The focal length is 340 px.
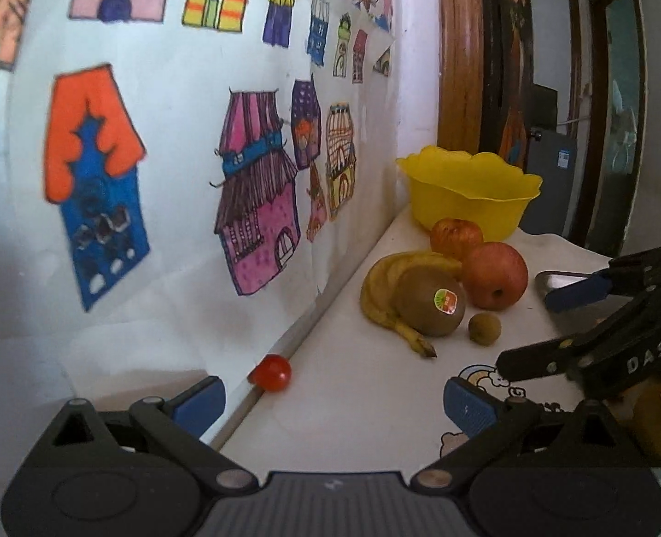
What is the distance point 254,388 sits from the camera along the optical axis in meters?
0.211

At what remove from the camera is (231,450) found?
6.72 inches

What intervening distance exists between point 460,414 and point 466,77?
559mm

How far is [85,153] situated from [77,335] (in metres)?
0.060

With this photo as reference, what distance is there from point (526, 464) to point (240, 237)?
0.159 meters

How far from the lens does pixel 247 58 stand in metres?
0.146

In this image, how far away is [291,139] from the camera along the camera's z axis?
0.205 meters

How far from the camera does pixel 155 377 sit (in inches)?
4.80

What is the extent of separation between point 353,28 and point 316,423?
332 mm

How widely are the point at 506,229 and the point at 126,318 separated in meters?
0.457

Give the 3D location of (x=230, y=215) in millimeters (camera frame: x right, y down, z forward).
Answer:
(-50, -27, 164)

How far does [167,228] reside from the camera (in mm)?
127

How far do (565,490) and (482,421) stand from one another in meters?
0.050

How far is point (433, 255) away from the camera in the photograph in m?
0.362

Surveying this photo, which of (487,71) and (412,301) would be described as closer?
(412,301)

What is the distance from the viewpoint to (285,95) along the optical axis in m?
0.186

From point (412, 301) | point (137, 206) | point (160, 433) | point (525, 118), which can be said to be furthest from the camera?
point (525, 118)

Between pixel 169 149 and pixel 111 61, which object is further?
pixel 169 149

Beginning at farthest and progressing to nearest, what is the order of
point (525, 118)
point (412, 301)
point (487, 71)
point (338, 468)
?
point (525, 118) > point (487, 71) > point (412, 301) > point (338, 468)

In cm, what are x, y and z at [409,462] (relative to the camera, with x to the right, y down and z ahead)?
(4.5, 11.0, 16.9)

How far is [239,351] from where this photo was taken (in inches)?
6.91

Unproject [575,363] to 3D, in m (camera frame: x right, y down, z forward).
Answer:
(0.113, 0.041, 0.123)

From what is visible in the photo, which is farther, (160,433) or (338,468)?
(338,468)
